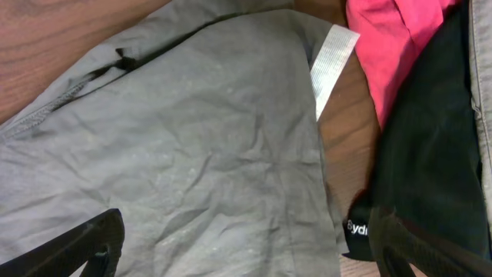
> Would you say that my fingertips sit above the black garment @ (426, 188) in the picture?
No.
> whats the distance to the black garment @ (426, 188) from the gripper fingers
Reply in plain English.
From the end effector fingertips to the black garment @ (426, 188) it is 23.0cm.
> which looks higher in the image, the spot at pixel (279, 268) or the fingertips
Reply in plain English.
In the image, the fingertips appear higher than the spot at pixel (279, 268).
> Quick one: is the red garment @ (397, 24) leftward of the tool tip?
No
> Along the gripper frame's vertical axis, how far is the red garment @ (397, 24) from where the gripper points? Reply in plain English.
The up/down move of the end effector in its own frame that lines it up with the red garment @ (397, 24) is 7.2cm up.
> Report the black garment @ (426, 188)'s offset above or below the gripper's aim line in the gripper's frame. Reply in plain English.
For the arm to point straight at the black garment @ (426, 188), its up/down shift in the gripper's own frame is 7.3cm down.
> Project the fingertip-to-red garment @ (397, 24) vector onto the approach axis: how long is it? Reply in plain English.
In the pointing direction, the distance still to close between the jaws and the red garment @ (397, 24) is 17.9cm.
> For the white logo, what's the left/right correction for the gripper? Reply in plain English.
For the fingers to line up with the white logo, the hand should shift 11.6cm to the right.
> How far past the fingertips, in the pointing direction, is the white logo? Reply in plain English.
The approach depth from the fingertips to the white logo is about 12.1cm.
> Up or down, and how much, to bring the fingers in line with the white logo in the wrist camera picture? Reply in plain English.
In the gripper frame, the vertical correction needed to align with the white logo is 12.0cm down.
